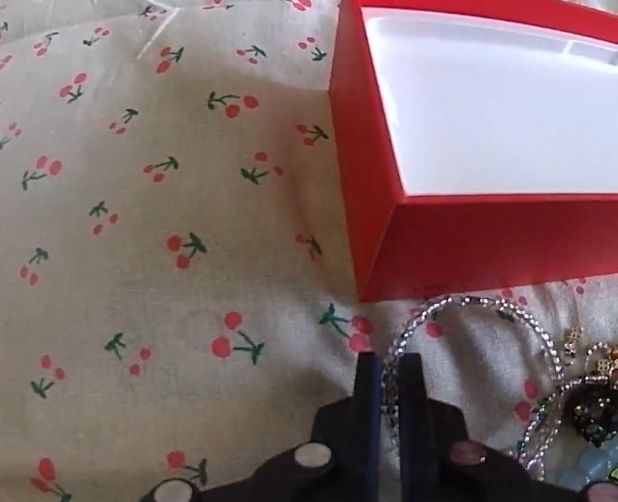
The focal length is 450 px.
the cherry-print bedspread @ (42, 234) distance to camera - 13.7 centimeters
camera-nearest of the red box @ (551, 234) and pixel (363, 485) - pixel (363, 485)
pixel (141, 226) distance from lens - 13.6 centimeters
